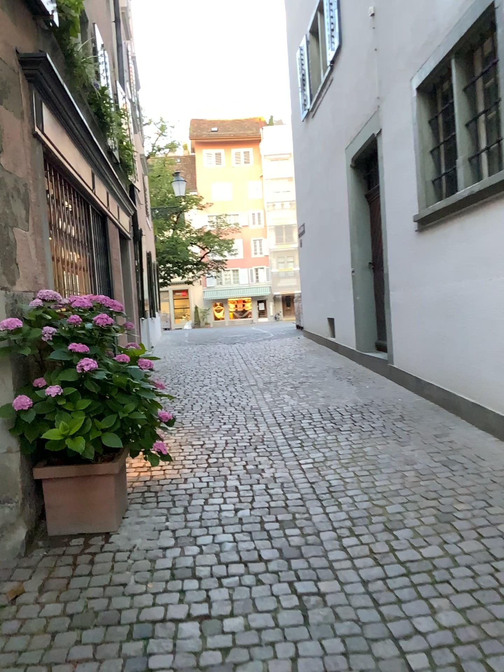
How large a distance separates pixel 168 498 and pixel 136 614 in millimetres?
1200

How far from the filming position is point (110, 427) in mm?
2906

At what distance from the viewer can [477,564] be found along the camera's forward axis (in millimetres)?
2486

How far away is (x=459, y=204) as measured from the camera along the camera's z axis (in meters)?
4.56

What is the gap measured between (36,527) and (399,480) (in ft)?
7.07

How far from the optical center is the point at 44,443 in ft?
9.84

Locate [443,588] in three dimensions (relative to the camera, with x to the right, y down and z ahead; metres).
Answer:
(0.81, 1.09, 2.34)

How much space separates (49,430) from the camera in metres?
2.69

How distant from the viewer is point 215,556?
8.92ft

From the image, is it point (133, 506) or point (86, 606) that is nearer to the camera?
point (86, 606)

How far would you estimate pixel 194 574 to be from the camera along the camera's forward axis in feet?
8.40

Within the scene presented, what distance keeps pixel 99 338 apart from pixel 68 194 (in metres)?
1.68

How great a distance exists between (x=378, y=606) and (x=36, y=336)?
1970 millimetres

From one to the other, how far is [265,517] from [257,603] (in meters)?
0.83

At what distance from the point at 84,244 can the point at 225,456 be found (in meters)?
2.10

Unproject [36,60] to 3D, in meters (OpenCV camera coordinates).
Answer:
(-1.27, -1.59, 3.31)

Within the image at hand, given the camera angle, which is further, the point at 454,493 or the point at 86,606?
the point at 454,493

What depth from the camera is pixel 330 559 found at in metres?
2.65

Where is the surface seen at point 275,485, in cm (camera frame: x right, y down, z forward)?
(16, 102, 362)

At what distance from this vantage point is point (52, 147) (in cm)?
378
